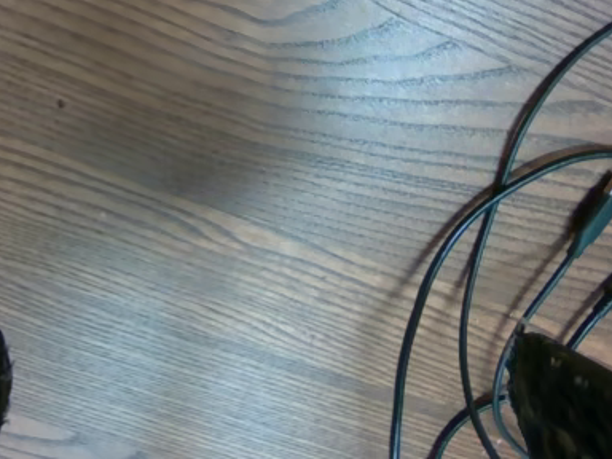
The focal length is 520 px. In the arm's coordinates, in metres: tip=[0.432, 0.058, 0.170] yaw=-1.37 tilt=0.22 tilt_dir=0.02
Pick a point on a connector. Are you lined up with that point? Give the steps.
Connector: at (598, 211)
Spot straight below the gripper: (248, 158)
Offset right in the picture ≈ 0.185 m
Offset up in the picture ≈ -0.027 m
Picture right, in the arm's axes = (cos(yaw), sin(yaw)) = (cos(-1.37), sin(-1.37)) = (0.199, -0.980)
Picture up, in the arm's axes = (-sin(yaw), cos(yaw)) = (0.980, 0.199)
Move = offset right × picture right + offset up × picture up = 0.185 × (0.199, -0.980) + (-0.027) × (0.980, 0.199) = (0.010, -0.187) m
Target = tip + move = (0.432, 0.058) + (0.010, -0.187) = (0.442, -0.129) m
Distance to move = √(0.010² + (-0.187)²) = 0.187 m
Lined up (within 0.02 m)? 0.187 ≥ 0.02, so no
